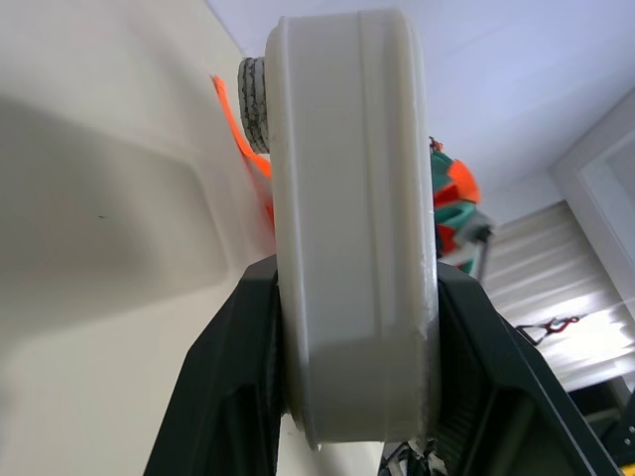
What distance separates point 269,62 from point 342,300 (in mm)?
46

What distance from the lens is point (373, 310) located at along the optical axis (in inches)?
2.58

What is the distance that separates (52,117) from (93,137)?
0.076 ft

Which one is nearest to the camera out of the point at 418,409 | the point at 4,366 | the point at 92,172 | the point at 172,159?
the point at 418,409

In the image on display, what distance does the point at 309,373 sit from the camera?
0.218ft

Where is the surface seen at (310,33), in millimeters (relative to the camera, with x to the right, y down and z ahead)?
(-1, -37, 70)

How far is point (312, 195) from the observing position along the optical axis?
0.222ft

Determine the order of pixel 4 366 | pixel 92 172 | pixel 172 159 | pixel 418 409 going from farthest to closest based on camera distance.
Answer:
pixel 172 159 → pixel 92 172 → pixel 4 366 → pixel 418 409

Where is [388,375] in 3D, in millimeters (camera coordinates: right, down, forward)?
(12, 23, 66)

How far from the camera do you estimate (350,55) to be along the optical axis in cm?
7.0

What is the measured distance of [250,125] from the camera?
3.21 inches

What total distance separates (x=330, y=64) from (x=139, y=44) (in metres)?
0.268

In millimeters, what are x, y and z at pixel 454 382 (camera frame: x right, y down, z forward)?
(22, 23, 62)

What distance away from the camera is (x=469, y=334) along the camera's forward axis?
6.0 cm

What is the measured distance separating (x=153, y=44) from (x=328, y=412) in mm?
318

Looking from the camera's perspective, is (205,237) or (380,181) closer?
(380,181)

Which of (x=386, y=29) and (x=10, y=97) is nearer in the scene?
(x=386, y=29)

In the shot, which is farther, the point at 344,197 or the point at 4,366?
the point at 4,366

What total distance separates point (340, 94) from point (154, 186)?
193 millimetres

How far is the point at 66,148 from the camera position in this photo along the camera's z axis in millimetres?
180

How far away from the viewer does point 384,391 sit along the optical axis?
0.217ft

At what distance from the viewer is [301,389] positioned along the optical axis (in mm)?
67
